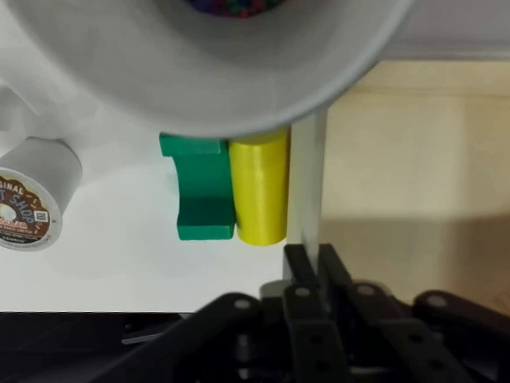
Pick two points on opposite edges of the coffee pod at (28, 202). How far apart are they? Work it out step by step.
Actual size ≈ 4.7 cm
Edge pixels: (4, 155), (51, 244)
Size in the image = √((51 - 4)² + (244 - 155)²) = 101 px
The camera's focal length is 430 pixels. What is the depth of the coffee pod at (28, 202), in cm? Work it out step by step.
Distance from the camera = focal length · actual size / size in the image = 430 · 4.7 / 101 = 20.0 cm
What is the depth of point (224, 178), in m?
0.22
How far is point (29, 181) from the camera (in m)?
0.20
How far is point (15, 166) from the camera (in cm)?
19.9
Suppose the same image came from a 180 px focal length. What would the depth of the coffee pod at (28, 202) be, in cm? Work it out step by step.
Distance from the camera = focal length · actual size / size in the image = 180 · 4.7 / 101 = 8.4 cm
